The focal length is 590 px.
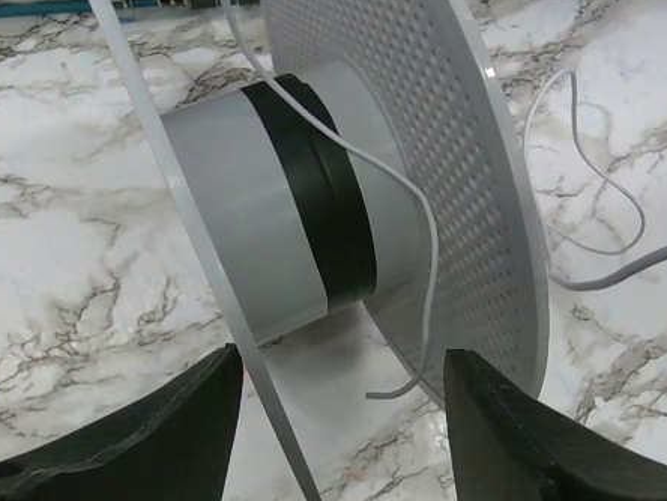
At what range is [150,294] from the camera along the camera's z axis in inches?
11.51

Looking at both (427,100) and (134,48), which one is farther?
(134,48)

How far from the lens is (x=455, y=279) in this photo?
16.1 cm

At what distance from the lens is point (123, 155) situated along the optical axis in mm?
300

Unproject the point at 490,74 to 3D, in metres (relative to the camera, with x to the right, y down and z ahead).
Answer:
(0.031, -0.035, 0.118)

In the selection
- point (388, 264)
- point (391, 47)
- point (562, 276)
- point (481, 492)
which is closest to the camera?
point (481, 492)

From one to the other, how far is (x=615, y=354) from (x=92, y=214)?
29.1 centimetres

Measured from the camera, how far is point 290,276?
172 millimetres

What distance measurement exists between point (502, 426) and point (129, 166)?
25.4cm

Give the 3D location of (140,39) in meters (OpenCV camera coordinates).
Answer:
(-0.097, -0.106, 0.310)

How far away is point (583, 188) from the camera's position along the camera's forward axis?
337mm

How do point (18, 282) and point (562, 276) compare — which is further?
point (562, 276)

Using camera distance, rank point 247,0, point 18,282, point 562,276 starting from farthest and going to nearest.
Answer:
point 562,276, point 247,0, point 18,282

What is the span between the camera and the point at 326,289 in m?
0.180

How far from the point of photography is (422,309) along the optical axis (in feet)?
0.619

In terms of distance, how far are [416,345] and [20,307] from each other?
0.633 ft

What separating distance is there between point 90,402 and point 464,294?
0.203 metres

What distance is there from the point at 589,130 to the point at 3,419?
345mm

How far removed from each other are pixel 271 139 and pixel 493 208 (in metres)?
0.070

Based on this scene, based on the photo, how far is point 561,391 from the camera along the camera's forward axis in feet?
1.040

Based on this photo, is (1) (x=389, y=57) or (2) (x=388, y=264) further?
(2) (x=388, y=264)

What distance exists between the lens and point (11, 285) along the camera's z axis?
28.4cm

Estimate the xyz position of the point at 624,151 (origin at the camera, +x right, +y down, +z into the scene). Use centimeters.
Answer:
(17.4, -5.9, 34.5)
